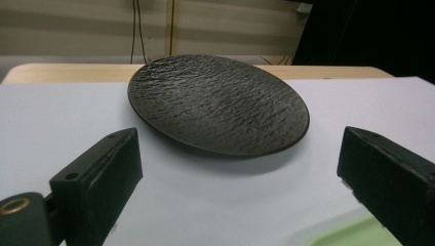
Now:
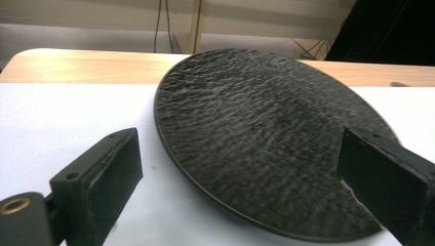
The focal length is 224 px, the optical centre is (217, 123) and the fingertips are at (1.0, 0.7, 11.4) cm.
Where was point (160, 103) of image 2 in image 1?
[132, 88]
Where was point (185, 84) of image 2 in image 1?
[151, 78]
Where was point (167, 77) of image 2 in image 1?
[137, 73]
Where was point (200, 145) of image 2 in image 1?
[162, 113]
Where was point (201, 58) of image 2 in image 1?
[164, 62]
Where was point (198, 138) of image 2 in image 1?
[160, 110]
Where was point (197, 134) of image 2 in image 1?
[160, 107]
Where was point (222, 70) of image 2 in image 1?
[180, 69]
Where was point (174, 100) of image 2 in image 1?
[143, 88]
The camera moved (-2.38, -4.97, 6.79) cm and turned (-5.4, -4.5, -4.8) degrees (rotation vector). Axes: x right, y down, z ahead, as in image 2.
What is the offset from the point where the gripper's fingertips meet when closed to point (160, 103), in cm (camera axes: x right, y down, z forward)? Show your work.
In image 1: (132, 88)
Lens distortion: small
Corrected for the turn = (132, 88) rotated by (5.4, 4.5, 4.8) degrees = (154, 61)
Parallax in y = 61 - 103 = -42 px
Pixels from centre = 61 - 123 = -62 px
Depth = (focal length * move down - pixels from centre * move ahead) / parallax = (224 * (-4.97) - (-62) * 6.79) / (-42) = (-1113.28 - (-420.98)) / (-42) = -692.3 / (-42) = 16.5 cm
Right of the camera = (x - centre x) * depth / focal length = (160 - 217) * 16.5 / 224 = -4.2 cm
Down from the camera = (y - centre y) * depth / focal length = (103 - 123) * 16.5 / 224 = -1.5 cm
Offset = (right, down, depth) - fingertips = (-4.2, -1.5, 16.5) - (1.0, 0.7, 11.4) = (-5.2, -2.2, 5.1) cm
Is that point where the fingertips would close? no
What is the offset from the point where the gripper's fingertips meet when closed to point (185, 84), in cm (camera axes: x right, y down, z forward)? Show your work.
In image 1: (151, 78)
Lens distortion: small
Corrected for the turn = (151, 78) rotated by (5.4, 4.5, 4.8) degrees = (173, 52)
Parallax in y = 52 - 84 = -32 px
Pixels from centre = 52 - 123 = -71 px
Depth = (focal length * move down - pixels from centre * move ahead) / parallax = (224 * (-4.97) - (-71) * 6.79) / (-32) = (-1113.28 - (-482.09)) / (-32) = -631.19 / (-32) = 19.7 cm
Right of the camera = (x - centre x) * depth / focal length = (185 - 217) * 19.7 / 224 = -2.8 cm
Down from the camera = (y - centre y) * depth / focal length = (84 - 123) * 19.7 / 224 = -3.4 cm
Offset = (right, down, depth) - fingertips = (-2.8, -3.4, 19.7) - (1.0, 0.7, 11.4) = (-3.8, -4.1, 8.3) cm
Is that point where the fingertips would close? no
